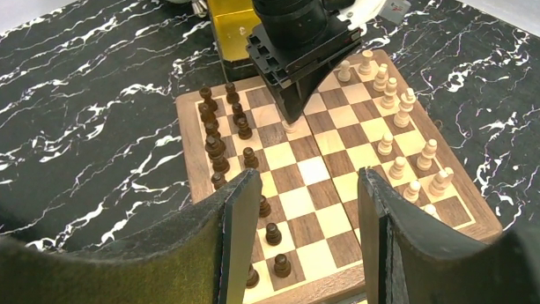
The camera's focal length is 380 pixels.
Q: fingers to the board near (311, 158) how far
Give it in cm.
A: 27.5 centimetres
